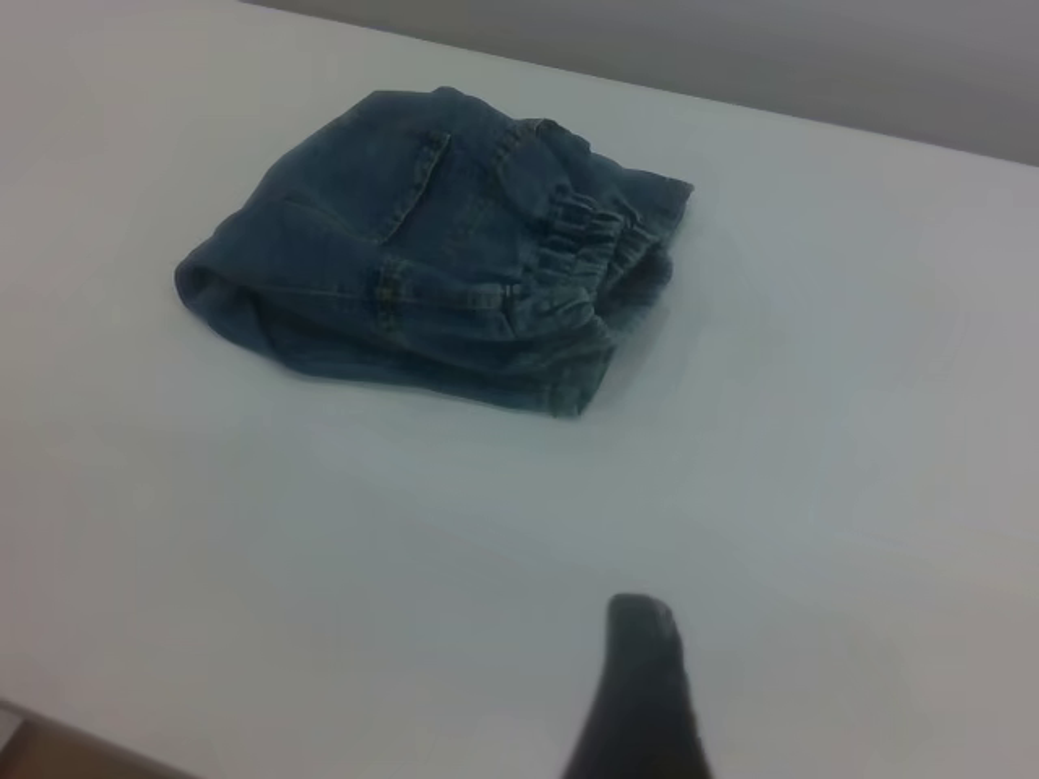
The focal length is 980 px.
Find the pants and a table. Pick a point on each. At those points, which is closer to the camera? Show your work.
Pants: pixel (405, 260), depth ≈ 56.1 cm
Table: pixel (325, 568), depth ≈ 50.3 cm
Comparison: 50.3 < 56.1
Closer to the camera: table
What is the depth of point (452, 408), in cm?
56.9
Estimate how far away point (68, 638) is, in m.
0.479
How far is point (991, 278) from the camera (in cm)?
63.6
